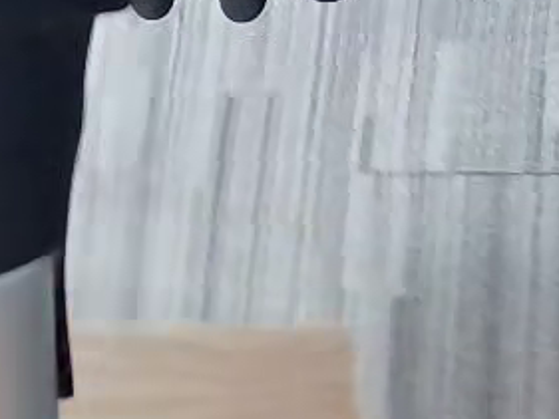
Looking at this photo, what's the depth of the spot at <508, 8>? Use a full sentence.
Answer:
The distance between the camera and the spot at <508, 8> comes out to 0.680 metres.
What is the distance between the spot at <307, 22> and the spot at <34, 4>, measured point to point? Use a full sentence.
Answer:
The spot at <307, 22> and the spot at <34, 4> are 0.798 metres apart.
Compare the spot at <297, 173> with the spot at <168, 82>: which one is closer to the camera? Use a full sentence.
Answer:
Of the spot at <297, 173> and the spot at <168, 82>, the shallower in depth is the spot at <297, 173>.
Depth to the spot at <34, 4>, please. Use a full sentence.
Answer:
The spot at <34, 4> lies at roughly 0.055 metres from the camera.
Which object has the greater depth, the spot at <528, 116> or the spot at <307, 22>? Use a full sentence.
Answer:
Of the spot at <528, 116> and the spot at <307, 22>, the one with the larger depth is the spot at <307, 22>.
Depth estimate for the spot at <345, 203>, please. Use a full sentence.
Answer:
As far as I can tell, the spot at <345, 203> is 0.752 metres from the camera.
